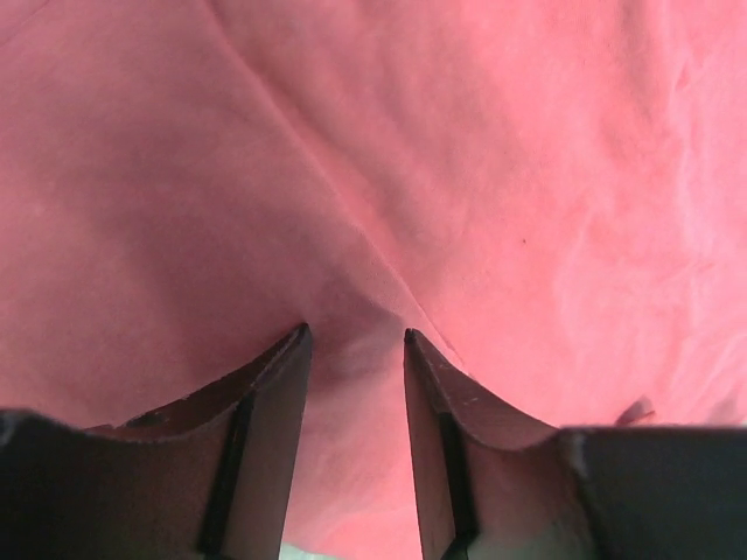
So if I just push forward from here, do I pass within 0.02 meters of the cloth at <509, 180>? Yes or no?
No.

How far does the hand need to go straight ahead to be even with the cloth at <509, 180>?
5.4 centimeters.

